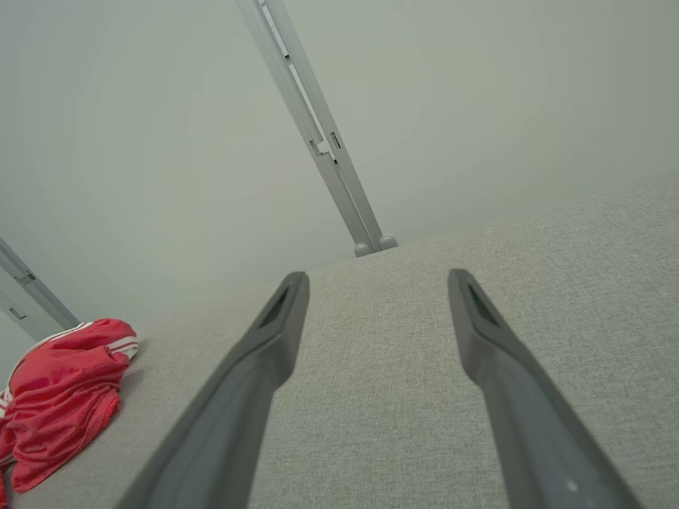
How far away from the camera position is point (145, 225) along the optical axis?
95.6cm

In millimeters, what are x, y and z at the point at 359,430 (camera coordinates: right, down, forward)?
(15, 127, 250)

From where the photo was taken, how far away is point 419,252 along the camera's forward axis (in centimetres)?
44.1

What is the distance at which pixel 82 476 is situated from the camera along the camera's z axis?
35.4cm

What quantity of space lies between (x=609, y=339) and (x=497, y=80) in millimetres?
564

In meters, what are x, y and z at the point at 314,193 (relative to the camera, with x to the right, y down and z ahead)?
(-0.056, -0.142, 0.816)

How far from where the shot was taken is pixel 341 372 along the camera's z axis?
1.005ft

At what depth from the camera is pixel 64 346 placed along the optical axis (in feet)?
1.535

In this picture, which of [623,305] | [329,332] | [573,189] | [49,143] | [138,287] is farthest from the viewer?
[138,287]

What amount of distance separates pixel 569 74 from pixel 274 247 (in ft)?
2.410

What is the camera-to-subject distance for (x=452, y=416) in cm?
22.8

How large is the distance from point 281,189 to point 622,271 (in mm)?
690

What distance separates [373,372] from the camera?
289mm

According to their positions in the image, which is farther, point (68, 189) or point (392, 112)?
point (68, 189)

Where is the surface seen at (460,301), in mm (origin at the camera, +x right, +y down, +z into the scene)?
(34, 13, 94)

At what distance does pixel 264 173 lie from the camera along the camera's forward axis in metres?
0.814

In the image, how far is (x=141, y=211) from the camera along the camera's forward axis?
937 mm

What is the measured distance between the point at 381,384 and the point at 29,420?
0.378 meters

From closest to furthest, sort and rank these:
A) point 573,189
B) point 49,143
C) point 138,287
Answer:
point 573,189
point 49,143
point 138,287

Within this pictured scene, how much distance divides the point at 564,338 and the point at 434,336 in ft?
0.322

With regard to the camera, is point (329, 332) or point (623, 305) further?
point (329, 332)

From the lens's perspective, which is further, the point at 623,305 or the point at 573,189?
the point at 573,189

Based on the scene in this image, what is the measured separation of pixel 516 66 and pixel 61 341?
834mm
